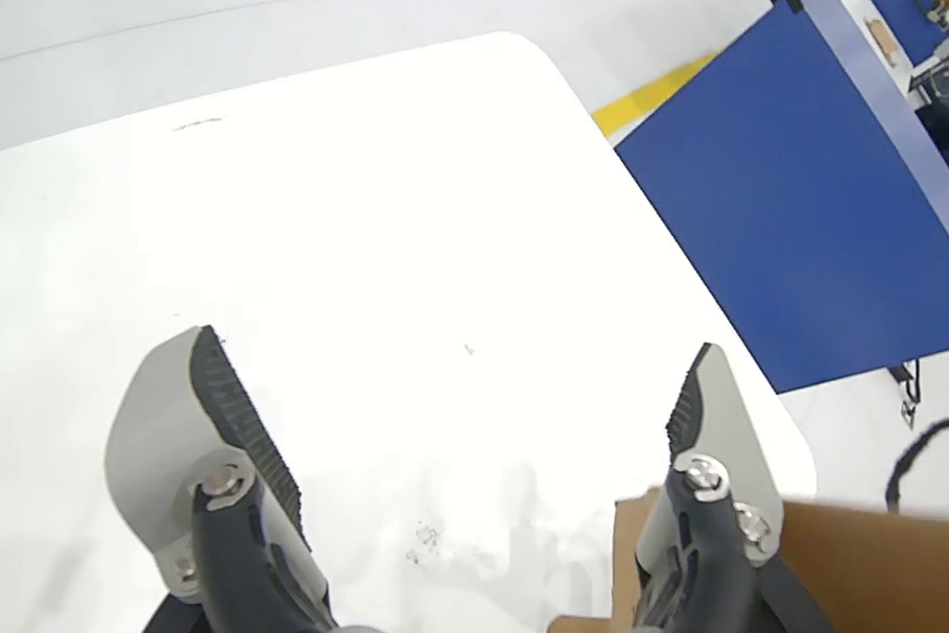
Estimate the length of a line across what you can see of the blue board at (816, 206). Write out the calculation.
True span ~ 60.0 cm
Edges: (717, 58), (916, 356)
Span in the image = sqrt((916 - 717)**2 + (356 - 58)**2) = 358 px
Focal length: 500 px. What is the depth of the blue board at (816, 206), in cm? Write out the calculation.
Depth = focal length * true span / span in the image = 500 * 60.0 / 358 = 83.8 cm
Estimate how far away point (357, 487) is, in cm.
29.2
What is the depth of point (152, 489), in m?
0.08
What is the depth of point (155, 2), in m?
1.05
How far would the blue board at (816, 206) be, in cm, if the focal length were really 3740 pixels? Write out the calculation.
Depth = focal length * true span / span in the image = 3740 * 60.0 / 358 = 626.8 cm
